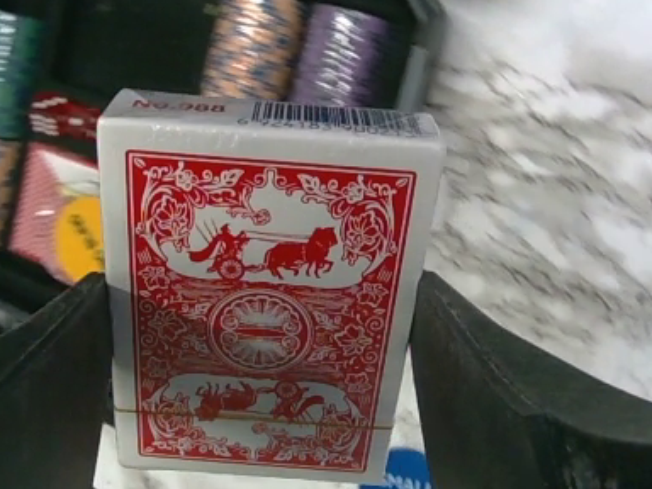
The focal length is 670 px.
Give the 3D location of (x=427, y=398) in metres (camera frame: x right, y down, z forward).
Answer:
(0.019, 0.029, 0.129)

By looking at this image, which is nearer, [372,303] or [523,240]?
[372,303]

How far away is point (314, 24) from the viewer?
0.291 meters

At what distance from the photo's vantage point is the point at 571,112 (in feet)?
0.996

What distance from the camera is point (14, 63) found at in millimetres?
349

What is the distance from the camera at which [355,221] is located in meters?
0.128

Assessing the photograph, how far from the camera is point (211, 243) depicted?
0.428 ft

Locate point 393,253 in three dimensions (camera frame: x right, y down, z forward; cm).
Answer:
(1.3, 0.2, 13.2)

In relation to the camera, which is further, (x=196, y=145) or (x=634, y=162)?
(x=634, y=162)

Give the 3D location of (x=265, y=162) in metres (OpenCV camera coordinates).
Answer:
(-0.011, -0.015, 0.122)

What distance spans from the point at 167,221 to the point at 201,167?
0.014 metres

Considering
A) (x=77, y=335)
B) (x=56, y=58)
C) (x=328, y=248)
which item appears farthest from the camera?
(x=56, y=58)

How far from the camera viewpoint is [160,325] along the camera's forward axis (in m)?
0.140

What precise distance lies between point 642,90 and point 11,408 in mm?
289

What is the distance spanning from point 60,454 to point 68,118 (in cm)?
29.1

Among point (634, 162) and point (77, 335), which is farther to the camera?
point (634, 162)

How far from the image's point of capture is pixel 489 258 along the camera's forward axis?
0.324 meters

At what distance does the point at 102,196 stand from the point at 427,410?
0.074 metres

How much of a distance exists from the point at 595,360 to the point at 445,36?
0.167m

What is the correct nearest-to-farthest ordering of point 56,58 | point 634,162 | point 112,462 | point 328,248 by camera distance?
point 328,248, point 634,162, point 56,58, point 112,462

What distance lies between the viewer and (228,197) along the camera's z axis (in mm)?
125

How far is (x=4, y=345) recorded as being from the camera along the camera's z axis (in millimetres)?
98
